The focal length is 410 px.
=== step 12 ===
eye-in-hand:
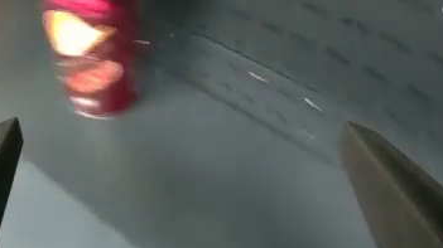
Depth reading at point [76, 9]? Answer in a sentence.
As far as I can tell, point [76, 9] is 27.2cm from the camera.
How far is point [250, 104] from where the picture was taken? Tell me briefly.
Measured from the camera, point [250, 104] is 34.6cm away.
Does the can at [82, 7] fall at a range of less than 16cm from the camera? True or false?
False.
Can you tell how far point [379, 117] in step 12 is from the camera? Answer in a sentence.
The image puts point [379, 117] in step 12 at a depth of 27.6cm.
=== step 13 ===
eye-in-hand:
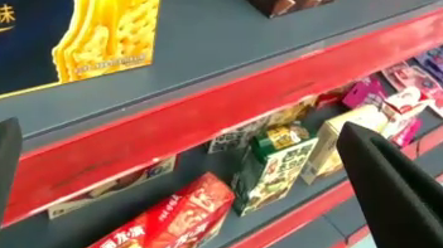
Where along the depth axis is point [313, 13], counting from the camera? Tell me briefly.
Point [313, 13] lies at roughly 38.4cm from the camera.
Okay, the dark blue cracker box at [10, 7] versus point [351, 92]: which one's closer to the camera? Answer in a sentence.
When the dark blue cracker box at [10, 7] and point [351, 92] are compared by distance to the camera, the closer is the dark blue cracker box at [10, 7].
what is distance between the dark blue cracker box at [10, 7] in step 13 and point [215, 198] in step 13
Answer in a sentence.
In the real scene, the dark blue cracker box at [10, 7] in step 13 and point [215, 198] in step 13 are separated by 42.2cm, point to point.
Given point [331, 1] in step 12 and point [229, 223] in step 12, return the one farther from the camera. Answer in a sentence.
Of the pair point [331, 1] in step 12 and point [229, 223] in step 12, the one farther out is point [229, 223] in step 12.
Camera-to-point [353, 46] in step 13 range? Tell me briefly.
Point [353, 46] in step 13 is at a depth of 37.7cm.
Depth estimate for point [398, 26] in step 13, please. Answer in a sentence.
Seen from the camera, point [398, 26] in step 13 lies at a depth of 41.2cm.
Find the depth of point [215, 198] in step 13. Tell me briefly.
The depth of point [215, 198] in step 13 is 57.9cm.
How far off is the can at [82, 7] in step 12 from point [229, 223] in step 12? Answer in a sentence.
From point [229, 223] in step 12 to the can at [82, 7] in step 12 it is 18.6cm.
